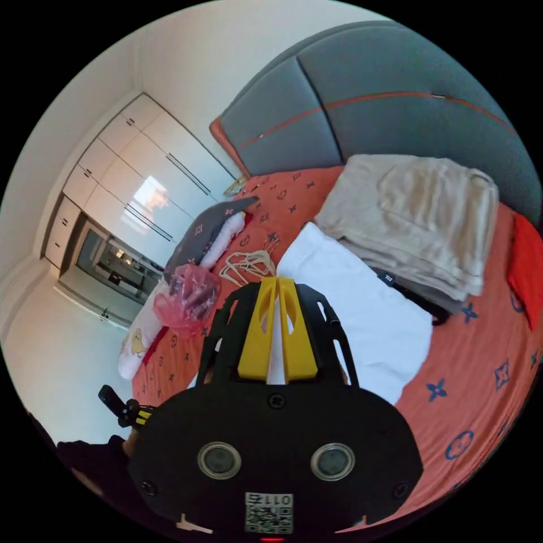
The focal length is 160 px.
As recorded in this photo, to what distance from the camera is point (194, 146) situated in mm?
1622

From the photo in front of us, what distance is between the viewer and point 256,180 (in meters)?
1.181

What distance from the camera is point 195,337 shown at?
0.659 metres

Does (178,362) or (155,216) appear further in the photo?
(155,216)

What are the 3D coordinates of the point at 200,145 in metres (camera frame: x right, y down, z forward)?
(-1.007, -1.835, 1.655)

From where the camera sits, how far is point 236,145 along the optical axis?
1064mm

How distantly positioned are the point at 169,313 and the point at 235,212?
626mm

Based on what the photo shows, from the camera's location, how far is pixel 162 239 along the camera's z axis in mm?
1961

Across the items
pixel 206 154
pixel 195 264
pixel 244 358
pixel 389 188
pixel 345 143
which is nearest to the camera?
pixel 244 358

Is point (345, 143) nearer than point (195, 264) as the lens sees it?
Yes

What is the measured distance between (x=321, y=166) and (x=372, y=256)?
2.412 ft

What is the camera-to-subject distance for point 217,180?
2.045 meters

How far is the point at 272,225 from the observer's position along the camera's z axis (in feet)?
2.385

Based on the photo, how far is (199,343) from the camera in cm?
62.0

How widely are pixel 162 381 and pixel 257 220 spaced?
1.072 m

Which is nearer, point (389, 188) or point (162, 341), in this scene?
point (389, 188)

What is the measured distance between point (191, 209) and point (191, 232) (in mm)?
1492

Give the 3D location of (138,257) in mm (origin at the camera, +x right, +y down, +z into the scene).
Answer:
(-2118, -303, 1984)

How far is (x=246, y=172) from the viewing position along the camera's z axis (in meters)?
1.281

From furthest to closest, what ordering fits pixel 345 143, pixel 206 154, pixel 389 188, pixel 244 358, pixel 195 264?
pixel 206 154 > pixel 195 264 > pixel 345 143 > pixel 389 188 > pixel 244 358

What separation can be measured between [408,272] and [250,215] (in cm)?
86.3

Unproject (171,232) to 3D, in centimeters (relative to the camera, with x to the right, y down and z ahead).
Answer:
(-146.4, -63.2, 200.2)

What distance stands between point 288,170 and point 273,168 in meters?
0.149
